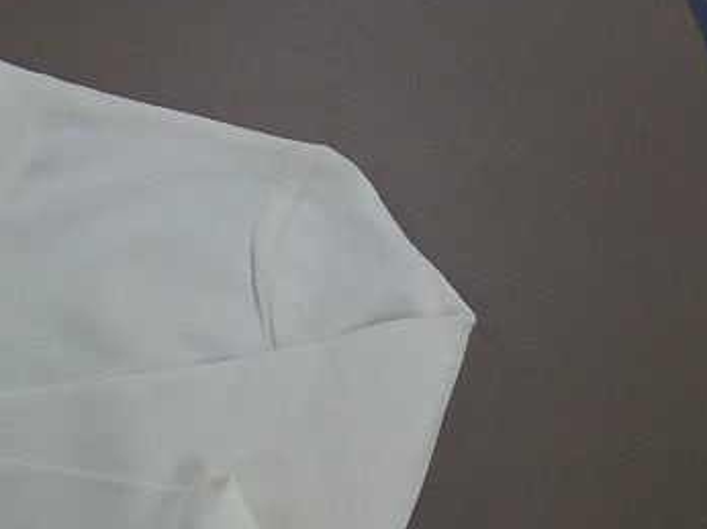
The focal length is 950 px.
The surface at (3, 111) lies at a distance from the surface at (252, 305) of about thirteen centimetres.
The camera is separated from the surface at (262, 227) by thirty-six centimetres.
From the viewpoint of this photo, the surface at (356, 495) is thirty-two centimetres away.
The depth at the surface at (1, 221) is thirty-four centimetres.
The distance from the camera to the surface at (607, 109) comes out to forty-two centimetres.
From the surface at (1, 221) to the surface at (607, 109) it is twenty-six centimetres.
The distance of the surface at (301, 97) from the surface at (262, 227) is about seven centimetres.
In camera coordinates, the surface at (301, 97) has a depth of thirty-nine centimetres.
